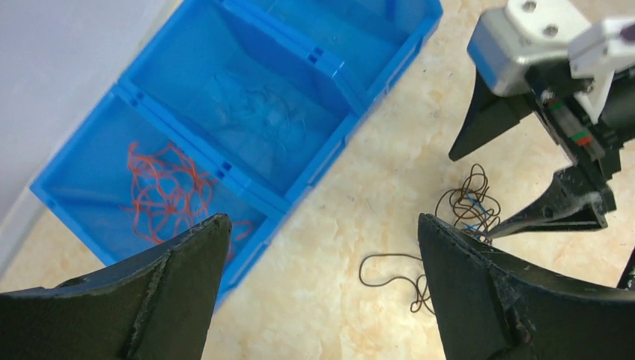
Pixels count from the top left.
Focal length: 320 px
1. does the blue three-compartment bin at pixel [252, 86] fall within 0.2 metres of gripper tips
no
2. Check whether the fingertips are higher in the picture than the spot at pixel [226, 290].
yes
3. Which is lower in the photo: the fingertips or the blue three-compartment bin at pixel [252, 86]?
the fingertips
